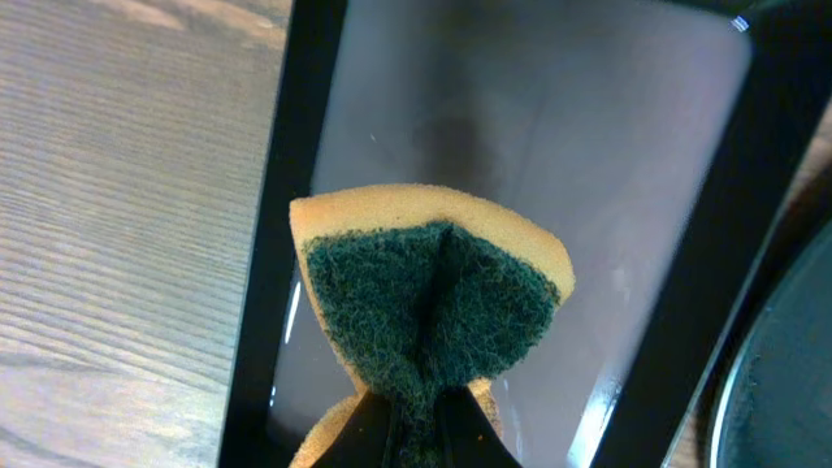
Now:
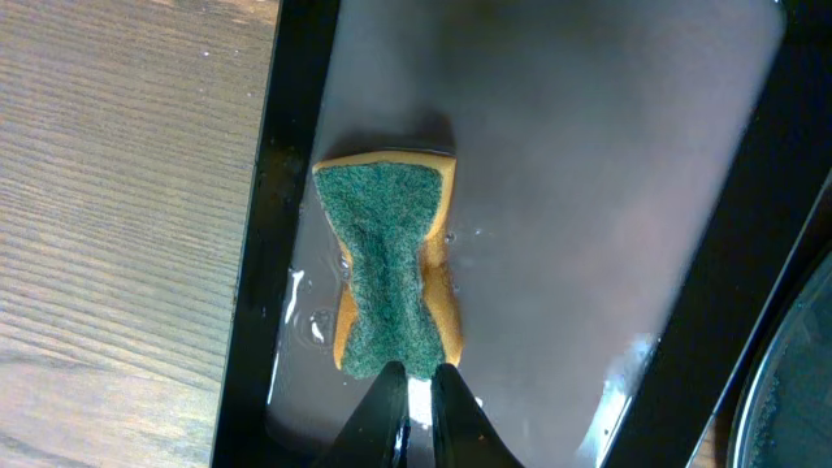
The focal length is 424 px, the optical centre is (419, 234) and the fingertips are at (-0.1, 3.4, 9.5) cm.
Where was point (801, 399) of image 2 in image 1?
[775, 399]
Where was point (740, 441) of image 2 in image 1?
[717, 440]
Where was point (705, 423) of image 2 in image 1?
[681, 421]
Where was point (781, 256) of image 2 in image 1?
[749, 263]
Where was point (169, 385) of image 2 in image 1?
[176, 387]
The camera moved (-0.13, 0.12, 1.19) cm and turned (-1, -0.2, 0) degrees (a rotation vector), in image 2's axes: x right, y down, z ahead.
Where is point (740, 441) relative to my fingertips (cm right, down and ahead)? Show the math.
Match in image 1: (717, 440)
Lens distortion: small
Without the rotation = (717, 440) rotated by (1, 0.2, 0) degrees = (717, 431)
Shift in x = 717 - 740 = -23 px
Pixels from centre = 717 - 419 = 298 px
Depth = (focal length · move right - pixels from centre · move ahead) / shift = (424 · (-0.13) - 298 · 1.19) / (-23) = (-55.12 - 354.62) / (-23) = -409.74 / (-23) = 17.8 cm
Right of the camera ≈ 13.7 cm
Down from the camera ≈ 8.8 cm
Offset = (right, down, depth) - fingertips = (13.7, 8.8, 17.8) - (-0.1, 3.4, 9.5) = (13.8, 5.4, 8.3) cm
Between the fingers? no
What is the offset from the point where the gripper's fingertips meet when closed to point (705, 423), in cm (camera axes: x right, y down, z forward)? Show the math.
Match in image 1: (681, 421)
Lens distortion: small
Without the rotation = (681, 421) rotated by (1, 0.2, 0) degrees = (681, 413)
Shift in x = 681 - 705 = -24 px
Pixels from centre = 681 - 419 = 262 px
Depth = (focal length · move right - pixels from centre · move ahead) / shift = (424 · (-0.13) - 262 · 1.19) / (-24) = (-55.12 - 311.78) / (-24) = -366.9 / (-24) = 15.3 cm
Right of the camera ≈ 10.5 cm
Down from the camera ≈ 6.9 cm
Offset = (right, down, depth) - fingertips = (10.5, 6.9, 15.3) - (-0.1, 3.4, 9.5) = (10.6, 3.5, 5.8) cm
Between the fingers? no
